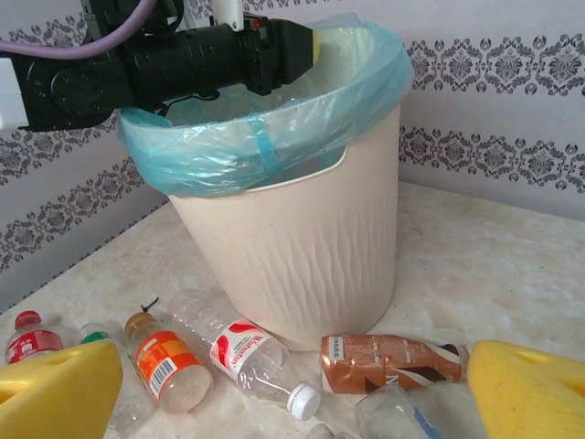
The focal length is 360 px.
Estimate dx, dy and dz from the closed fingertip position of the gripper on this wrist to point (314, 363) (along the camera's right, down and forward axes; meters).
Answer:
(0.025, 0.126, 0.321)

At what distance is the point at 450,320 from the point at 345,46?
0.340 metres

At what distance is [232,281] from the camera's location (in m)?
0.372

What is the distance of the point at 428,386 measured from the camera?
368mm

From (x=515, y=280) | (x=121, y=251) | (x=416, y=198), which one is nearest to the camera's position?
(x=515, y=280)

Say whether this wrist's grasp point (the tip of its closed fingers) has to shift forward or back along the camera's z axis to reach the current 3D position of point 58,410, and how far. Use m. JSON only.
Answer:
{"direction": "back", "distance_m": 0.023}

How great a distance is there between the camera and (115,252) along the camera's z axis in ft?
2.227

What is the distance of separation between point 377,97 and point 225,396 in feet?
1.154

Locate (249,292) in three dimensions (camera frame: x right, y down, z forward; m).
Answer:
(-0.045, 0.071, 0.372)

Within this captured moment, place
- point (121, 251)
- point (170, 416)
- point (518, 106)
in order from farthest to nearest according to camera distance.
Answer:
point (121, 251) → point (518, 106) → point (170, 416)

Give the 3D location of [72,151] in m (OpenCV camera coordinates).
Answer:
(-0.423, -0.139, 0.686)

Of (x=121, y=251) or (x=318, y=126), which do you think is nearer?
(x=318, y=126)

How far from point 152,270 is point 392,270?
1.328 feet

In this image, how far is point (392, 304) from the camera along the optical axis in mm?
457

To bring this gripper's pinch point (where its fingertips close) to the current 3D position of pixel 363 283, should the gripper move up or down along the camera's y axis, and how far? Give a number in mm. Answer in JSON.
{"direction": "down", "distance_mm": 28}

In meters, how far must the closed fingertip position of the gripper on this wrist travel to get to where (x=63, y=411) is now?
0.052

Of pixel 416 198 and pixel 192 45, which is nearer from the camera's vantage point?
pixel 192 45

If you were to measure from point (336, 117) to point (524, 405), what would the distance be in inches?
7.95

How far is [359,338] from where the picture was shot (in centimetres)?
36.1

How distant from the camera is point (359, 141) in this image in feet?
0.892

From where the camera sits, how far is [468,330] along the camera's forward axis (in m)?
0.406

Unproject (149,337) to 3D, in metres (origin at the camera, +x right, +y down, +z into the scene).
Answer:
(-0.168, 0.134, 0.421)

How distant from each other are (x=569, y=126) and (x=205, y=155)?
18.55 inches

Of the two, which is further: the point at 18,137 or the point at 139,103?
the point at 18,137

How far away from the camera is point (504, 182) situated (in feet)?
1.806

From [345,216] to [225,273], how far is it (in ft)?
0.467

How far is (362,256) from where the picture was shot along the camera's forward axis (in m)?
0.351
